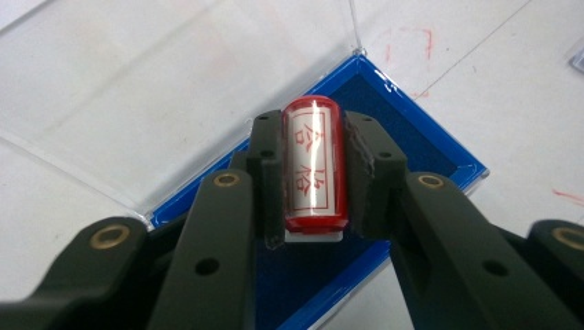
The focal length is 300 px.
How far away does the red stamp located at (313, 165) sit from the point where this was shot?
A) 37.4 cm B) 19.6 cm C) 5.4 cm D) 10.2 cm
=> D)
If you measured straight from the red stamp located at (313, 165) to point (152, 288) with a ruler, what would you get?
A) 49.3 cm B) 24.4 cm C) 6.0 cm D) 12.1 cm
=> C)
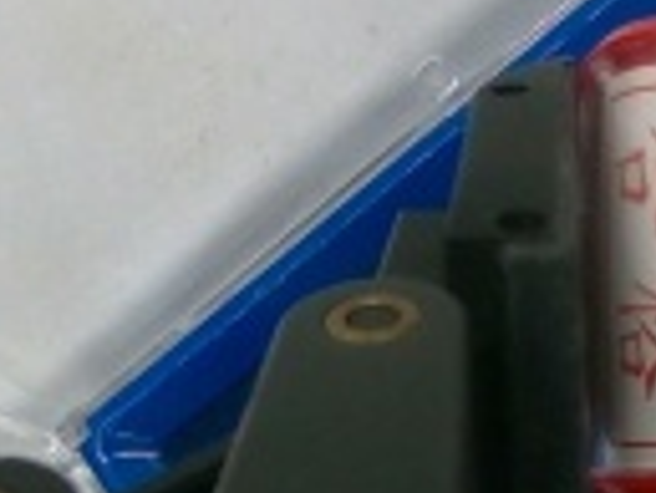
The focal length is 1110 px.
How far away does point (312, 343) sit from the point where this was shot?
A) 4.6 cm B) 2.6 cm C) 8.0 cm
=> C)
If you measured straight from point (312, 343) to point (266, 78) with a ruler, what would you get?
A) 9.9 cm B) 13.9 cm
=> A)
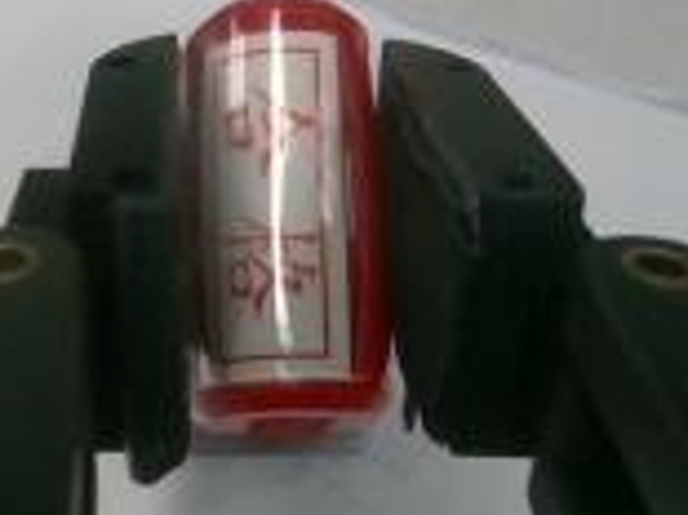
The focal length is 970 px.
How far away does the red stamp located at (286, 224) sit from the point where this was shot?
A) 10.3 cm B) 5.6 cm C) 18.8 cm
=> A)
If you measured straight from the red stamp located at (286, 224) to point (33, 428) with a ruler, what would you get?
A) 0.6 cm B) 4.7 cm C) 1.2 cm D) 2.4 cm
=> B)
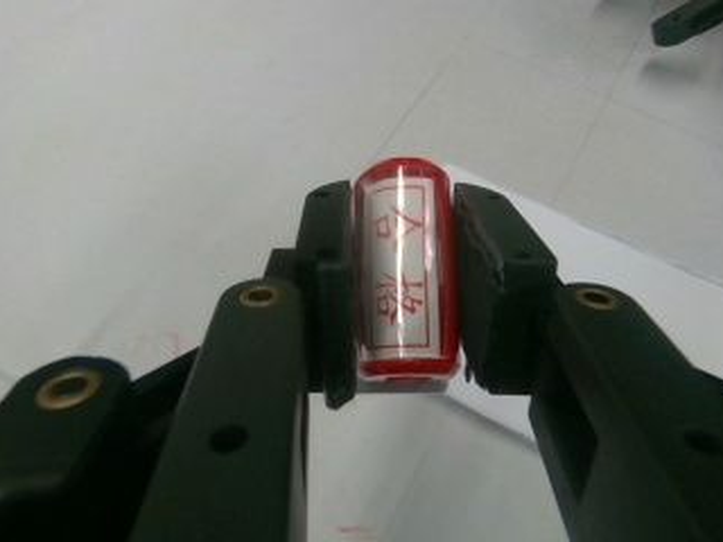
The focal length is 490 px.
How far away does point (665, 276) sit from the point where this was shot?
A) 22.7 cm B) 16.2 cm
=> A)
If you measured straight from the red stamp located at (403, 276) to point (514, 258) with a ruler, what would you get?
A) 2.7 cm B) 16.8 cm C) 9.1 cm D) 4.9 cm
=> A)
